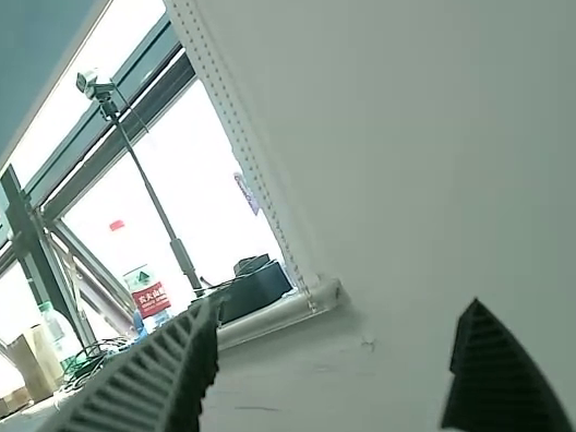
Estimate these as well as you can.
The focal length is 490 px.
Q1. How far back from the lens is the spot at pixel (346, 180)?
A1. approx. 59.3 centimeters

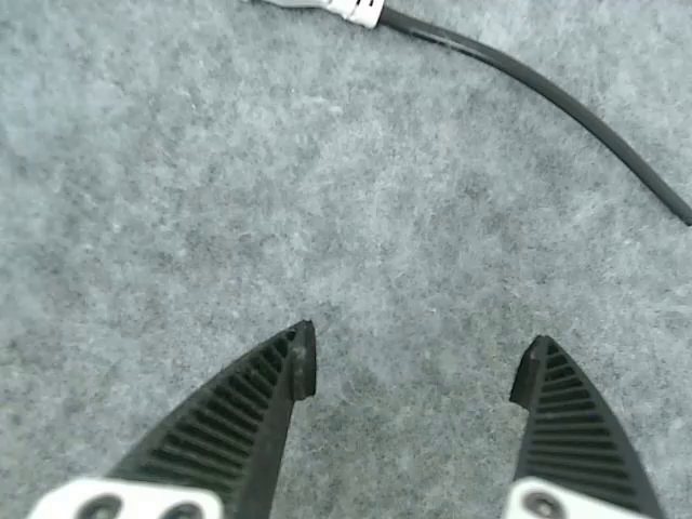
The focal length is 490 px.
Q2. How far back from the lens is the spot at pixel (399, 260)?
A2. approx. 13.7 centimeters

